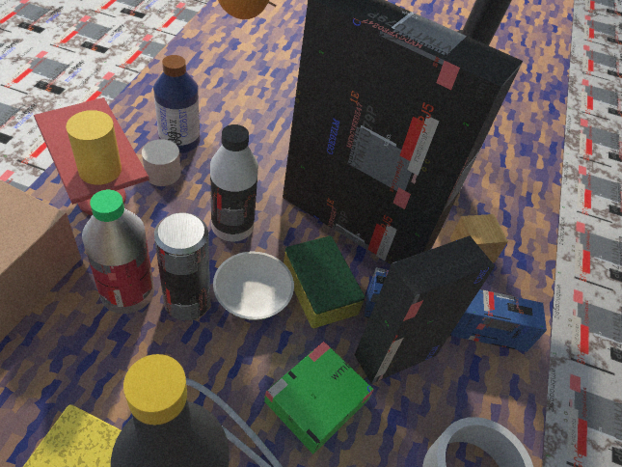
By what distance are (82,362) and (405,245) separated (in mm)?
390

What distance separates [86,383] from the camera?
569mm

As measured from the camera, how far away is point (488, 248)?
28.00 inches

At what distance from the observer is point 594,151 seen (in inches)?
89.26

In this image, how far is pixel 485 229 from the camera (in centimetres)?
71.6

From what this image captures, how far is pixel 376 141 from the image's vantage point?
605mm

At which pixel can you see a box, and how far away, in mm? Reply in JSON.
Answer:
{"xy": [420, 307], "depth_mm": 500}

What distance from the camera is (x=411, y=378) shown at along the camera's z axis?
2.041 feet

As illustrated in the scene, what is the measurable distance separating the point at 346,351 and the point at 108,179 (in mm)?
330

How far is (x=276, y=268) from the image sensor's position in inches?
26.39

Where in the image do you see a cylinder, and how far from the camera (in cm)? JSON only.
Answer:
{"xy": [161, 162], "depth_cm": 72.5}

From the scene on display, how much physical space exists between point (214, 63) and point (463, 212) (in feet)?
1.591

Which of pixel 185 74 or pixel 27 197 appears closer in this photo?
pixel 27 197

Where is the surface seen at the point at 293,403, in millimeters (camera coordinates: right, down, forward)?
(-17, 170, 556)

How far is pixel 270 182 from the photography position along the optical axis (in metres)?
0.783

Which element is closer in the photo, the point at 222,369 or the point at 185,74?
the point at 222,369

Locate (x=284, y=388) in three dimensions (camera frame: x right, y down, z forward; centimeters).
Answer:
(-2.7, 15.7, 56.4)

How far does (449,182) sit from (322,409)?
26.4 cm

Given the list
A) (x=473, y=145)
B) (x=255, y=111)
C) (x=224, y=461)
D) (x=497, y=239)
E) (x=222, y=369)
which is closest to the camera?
(x=224, y=461)

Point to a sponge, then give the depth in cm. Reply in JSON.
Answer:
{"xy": [323, 282], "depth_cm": 64.1}
